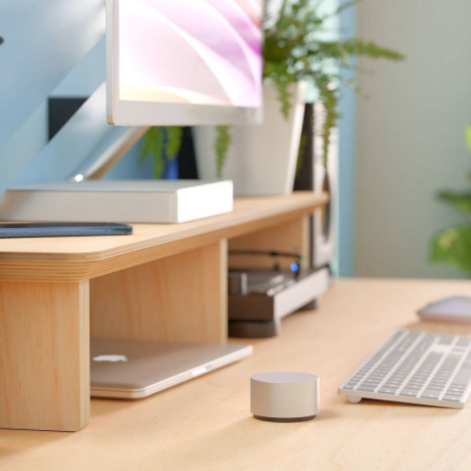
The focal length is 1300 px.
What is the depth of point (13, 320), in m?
1.148
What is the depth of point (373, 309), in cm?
172.0
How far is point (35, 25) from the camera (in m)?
1.441
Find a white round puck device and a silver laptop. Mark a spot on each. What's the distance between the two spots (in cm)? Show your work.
White round puck device: at (284, 396), depth ≈ 118.4 cm
Silver laptop: at (152, 365), depth ≈ 132.3 cm
Gap in the image plane ≈ 13.0 cm
Depth gap = 132.3 − 118.4 = 13.9 cm
Total distance = √(gap in the image plane² + depth gap²) = √(13.0² + 13.9²) = 19.0 cm
